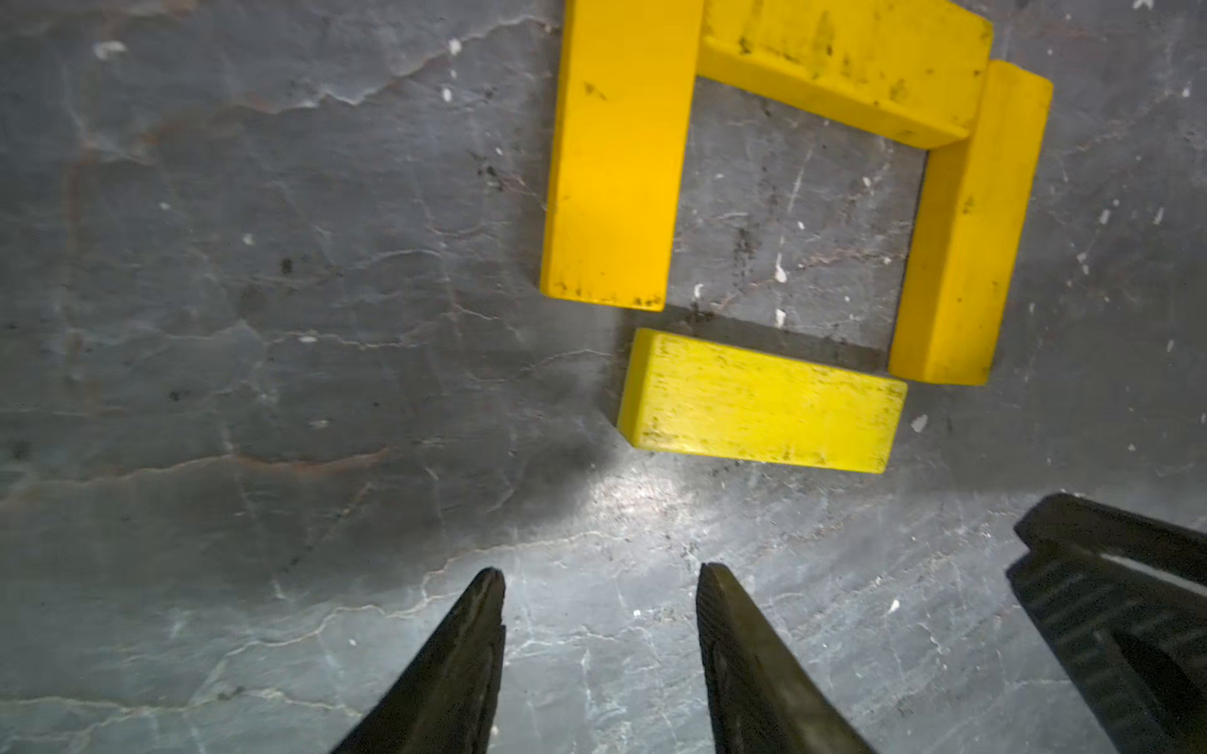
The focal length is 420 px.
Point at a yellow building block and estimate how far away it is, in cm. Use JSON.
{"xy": [877, 64], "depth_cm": 11.1}
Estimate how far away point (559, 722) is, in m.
0.13
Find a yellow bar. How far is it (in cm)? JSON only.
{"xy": [630, 43], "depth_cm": 9.1}
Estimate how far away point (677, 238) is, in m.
0.12
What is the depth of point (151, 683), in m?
0.10
